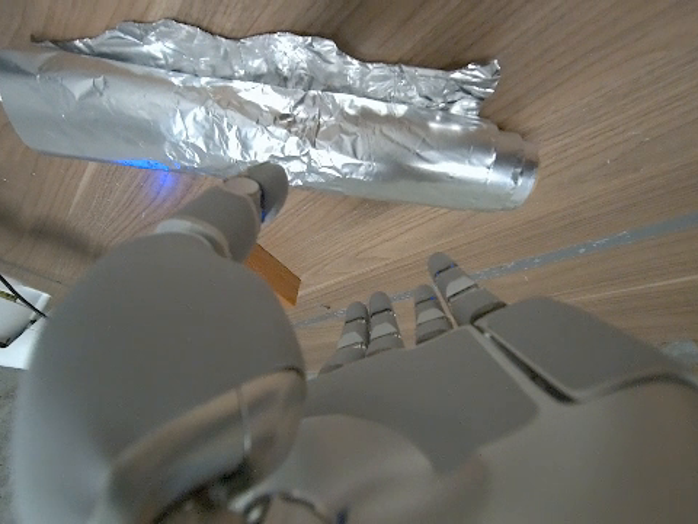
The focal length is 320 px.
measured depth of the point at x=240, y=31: 7.7 in.
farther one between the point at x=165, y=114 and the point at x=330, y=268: The point at x=330, y=268.
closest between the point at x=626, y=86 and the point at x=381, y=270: The point at x=626, y=86.
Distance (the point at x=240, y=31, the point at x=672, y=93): 10.0 in.
